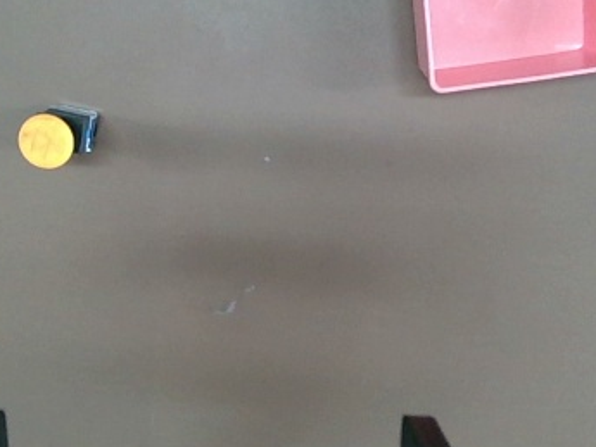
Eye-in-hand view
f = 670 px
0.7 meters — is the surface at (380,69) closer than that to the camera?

Yes

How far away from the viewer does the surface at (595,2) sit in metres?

0.501

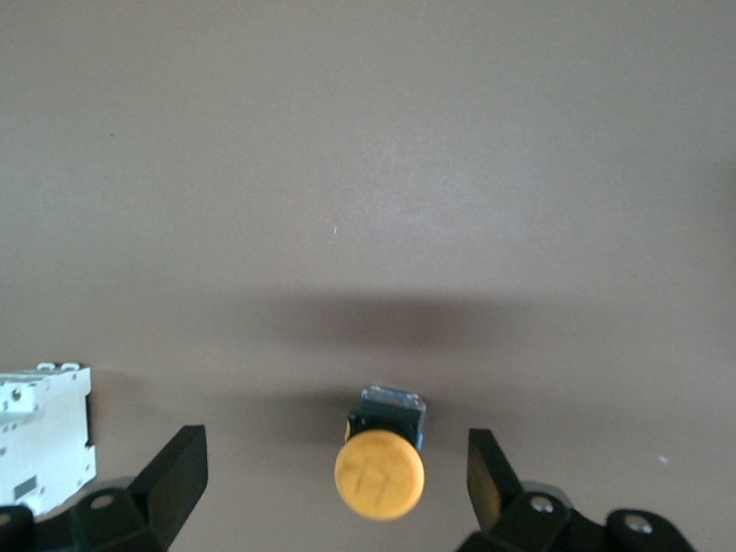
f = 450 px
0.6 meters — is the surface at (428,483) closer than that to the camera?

Yes

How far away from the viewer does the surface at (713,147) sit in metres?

0.237

